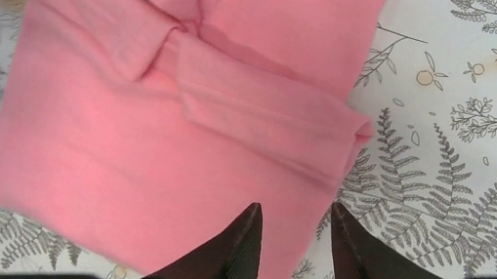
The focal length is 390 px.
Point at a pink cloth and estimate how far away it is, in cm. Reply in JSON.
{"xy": [234, 28], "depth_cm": 22.2}
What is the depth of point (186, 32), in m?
0.210
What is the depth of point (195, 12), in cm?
21.3
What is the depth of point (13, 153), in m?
0.264
